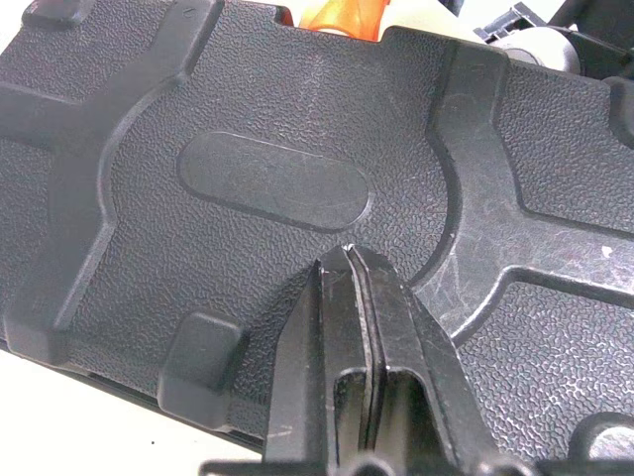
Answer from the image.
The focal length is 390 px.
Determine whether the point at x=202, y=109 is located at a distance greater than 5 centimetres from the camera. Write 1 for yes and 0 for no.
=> 1
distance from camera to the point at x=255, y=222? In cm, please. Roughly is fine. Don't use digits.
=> eleven centimetres
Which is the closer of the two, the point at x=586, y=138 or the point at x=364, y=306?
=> the point at x=364, y=306
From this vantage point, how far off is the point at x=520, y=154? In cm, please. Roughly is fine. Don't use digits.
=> eleven centimetres
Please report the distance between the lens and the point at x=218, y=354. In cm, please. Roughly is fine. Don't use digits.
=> ten centimetres
